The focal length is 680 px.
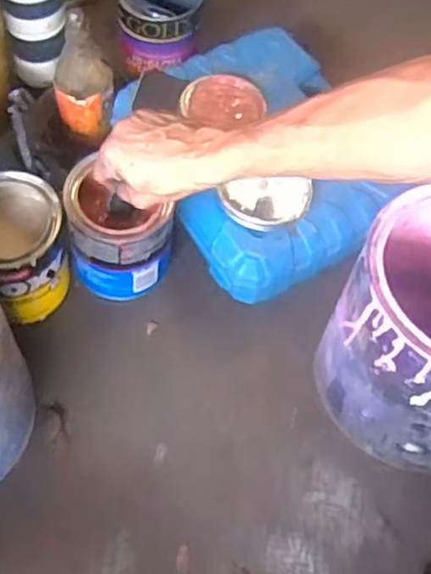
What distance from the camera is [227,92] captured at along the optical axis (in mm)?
740

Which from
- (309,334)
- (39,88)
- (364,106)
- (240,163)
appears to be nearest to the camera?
(364,106)

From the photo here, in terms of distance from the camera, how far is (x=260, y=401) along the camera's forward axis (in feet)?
2.223

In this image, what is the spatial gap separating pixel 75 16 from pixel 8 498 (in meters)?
0.452

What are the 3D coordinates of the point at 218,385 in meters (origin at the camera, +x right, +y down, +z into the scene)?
(-0.001, 0.090, 0.679)

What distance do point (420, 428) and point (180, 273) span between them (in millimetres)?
260

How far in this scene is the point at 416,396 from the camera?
54.1 centimetres

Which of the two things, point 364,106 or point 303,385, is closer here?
point 364,106

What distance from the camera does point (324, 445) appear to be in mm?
665

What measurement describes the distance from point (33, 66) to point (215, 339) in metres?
0.381

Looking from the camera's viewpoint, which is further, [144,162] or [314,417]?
[314,417]

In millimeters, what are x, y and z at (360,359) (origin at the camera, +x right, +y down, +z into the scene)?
(109, 52, 571)

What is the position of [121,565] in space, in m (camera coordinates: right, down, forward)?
(-0.079, 0.221, 0.595)

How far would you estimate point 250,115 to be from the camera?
2.415 feet

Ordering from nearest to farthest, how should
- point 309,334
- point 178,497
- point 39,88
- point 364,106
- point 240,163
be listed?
1. point 364,106
2. point 240,163
3. point 178,497
4. point 309,334
5. point 39,88

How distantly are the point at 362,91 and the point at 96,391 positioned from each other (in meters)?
0.377

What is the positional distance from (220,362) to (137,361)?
3.15 inches

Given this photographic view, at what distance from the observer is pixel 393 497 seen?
646 millimetres

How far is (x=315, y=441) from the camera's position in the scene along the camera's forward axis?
0.667 meters

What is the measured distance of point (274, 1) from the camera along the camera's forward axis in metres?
0.968

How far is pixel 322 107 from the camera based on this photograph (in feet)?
1.521

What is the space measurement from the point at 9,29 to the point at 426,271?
19.77 inches

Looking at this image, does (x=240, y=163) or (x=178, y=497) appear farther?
(x=178, y=497)
